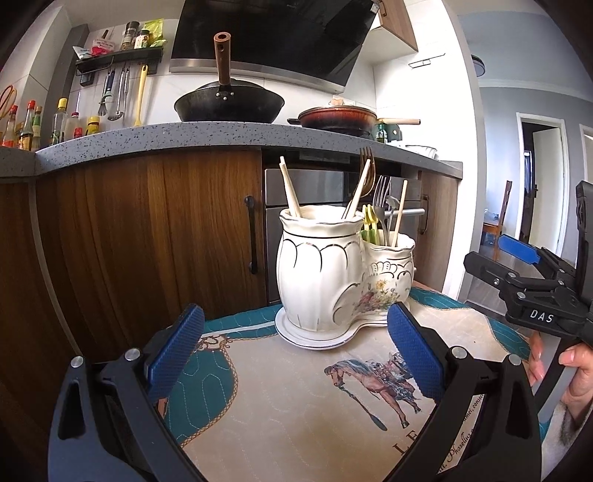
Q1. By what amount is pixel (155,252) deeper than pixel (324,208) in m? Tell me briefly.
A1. Around 0.093 meters, I think.

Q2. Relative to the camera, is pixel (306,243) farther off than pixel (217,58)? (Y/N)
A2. N

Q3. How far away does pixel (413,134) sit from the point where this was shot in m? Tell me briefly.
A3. Pixel (413,134) sits about 1.072 meters away.

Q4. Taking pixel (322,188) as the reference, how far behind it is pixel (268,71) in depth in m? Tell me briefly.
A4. Estimated 0.321 meters.

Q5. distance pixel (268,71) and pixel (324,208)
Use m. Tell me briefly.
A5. 0.944 meters

